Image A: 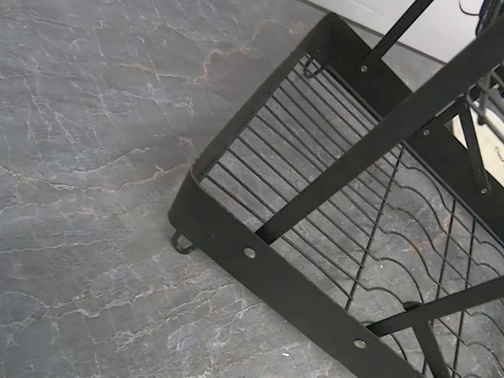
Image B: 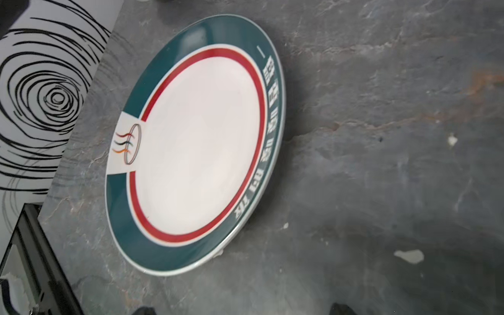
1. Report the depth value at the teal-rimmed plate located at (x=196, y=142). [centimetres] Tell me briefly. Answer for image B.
It's roughly 21.7 cm from the lens.
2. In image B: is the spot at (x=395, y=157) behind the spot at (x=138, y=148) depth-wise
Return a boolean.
False
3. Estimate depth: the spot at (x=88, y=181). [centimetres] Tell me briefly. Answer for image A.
I'd estimate 28.8 cm.
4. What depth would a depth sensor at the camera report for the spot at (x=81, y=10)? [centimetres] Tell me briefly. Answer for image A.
Estimated at 36.2 cm.
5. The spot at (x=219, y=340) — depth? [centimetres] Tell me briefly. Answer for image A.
About 27.1 cm.
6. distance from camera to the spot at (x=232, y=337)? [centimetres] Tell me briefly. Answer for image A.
Approximately 27.7 cm.
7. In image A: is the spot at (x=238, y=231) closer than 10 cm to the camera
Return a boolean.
False
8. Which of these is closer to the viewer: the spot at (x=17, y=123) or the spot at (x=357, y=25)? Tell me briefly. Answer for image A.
Pretty sure it's the spot at (x=17, y=123).
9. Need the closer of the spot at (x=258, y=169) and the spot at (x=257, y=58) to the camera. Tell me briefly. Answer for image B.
Should be the spot at (x=258, y=169).
